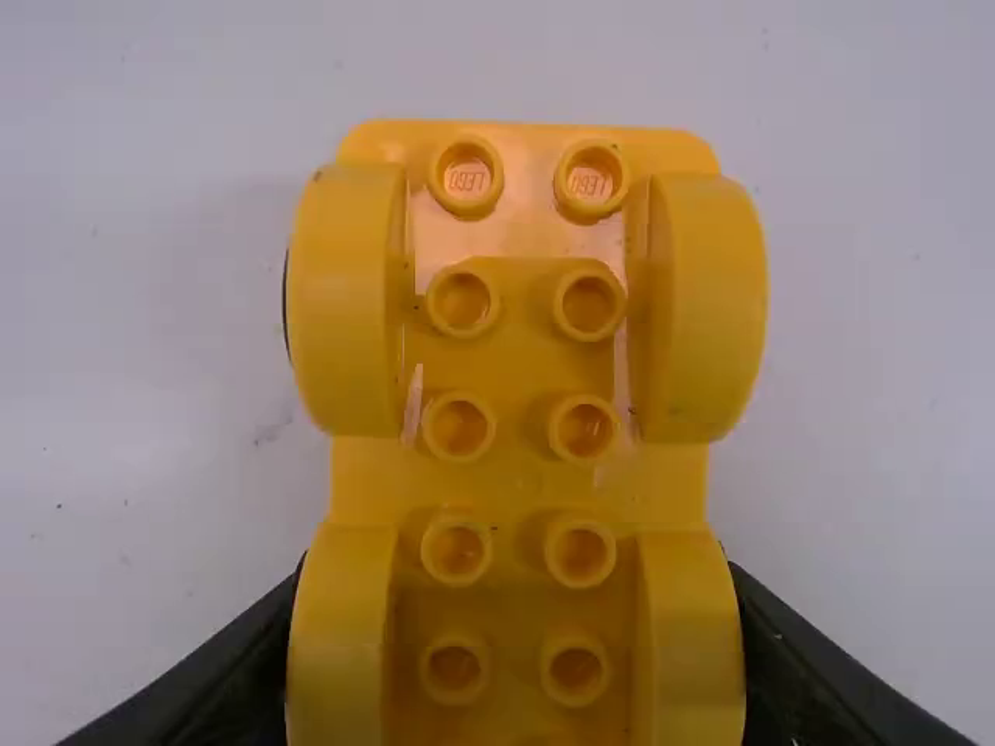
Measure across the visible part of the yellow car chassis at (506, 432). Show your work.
Real span ≈ 5.0 cm
Endpoints: (327, 432), (726, 432)
Span in pixels = 726 - 327 = 399 px
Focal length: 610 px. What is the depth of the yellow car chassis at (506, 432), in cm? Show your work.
Depth = focal length × real span / span in pixels = 610 × 5.0 / 399 = 7.6 cm
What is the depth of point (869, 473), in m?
0.114
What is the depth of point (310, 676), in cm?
6.4
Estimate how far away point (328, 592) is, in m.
0.071
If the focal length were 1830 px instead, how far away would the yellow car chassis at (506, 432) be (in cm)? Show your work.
Depth = focal length × real span / span in pixels = 1830 × 5.0 / 399 = 22.9 cm
